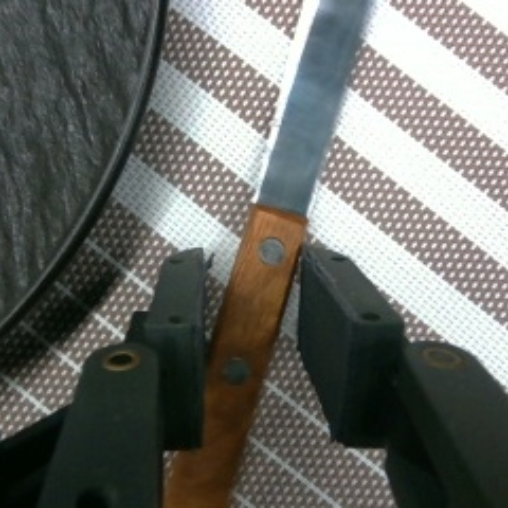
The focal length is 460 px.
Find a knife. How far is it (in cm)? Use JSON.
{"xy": [204, 468], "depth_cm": 9.3}
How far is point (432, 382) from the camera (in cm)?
6.3
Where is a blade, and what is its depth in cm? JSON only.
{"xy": [303, 134], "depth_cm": 11.0}
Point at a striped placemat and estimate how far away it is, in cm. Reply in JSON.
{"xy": [492, 193], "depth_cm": 11.2}
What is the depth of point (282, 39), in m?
0.113
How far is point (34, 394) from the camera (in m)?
0.111
